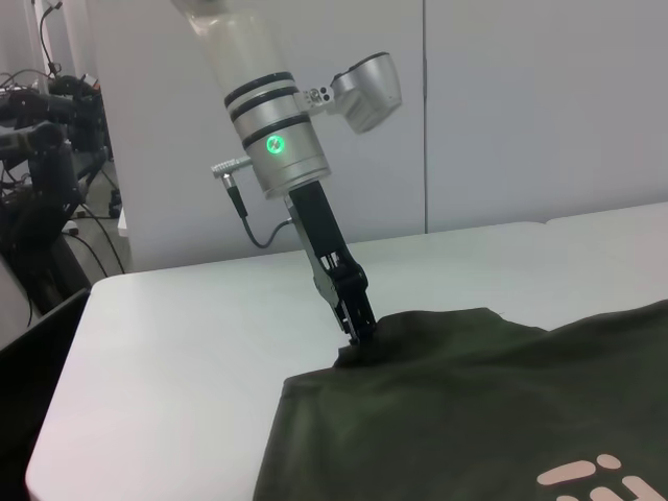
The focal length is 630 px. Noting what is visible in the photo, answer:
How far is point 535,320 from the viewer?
59.2 centimetres

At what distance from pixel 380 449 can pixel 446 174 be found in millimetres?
522

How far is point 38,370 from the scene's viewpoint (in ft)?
2.179

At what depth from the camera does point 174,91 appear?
2.544 feet

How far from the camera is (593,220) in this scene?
874 millimetres

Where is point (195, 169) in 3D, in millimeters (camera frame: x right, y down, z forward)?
(-185, -107, 811)

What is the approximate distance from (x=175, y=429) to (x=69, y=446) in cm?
7.5

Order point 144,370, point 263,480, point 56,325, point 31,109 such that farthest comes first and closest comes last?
point 31,109 > point 56,325 > point 144,370 > point 263,480

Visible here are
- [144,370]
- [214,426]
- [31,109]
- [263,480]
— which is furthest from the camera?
[31,109]

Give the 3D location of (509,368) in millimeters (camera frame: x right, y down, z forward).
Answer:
(136, 93, 507)

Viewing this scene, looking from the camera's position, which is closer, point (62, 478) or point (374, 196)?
point (62, 478)

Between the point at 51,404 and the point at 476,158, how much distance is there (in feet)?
1.994

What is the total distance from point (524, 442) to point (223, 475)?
7.82 inches

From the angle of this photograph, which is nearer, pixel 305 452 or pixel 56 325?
pixel 305 452

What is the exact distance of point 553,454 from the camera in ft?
1.332

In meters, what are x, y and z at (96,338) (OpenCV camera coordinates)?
(-0.240, 0.085, 0.628)

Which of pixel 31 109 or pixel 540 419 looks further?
pixel 31 109

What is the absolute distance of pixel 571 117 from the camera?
880 mm

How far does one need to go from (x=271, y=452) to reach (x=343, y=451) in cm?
4.9

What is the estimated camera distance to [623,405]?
0.451m

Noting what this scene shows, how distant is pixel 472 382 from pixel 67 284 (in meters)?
1.463

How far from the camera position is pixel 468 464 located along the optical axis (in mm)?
405

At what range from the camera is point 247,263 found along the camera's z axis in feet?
2.643
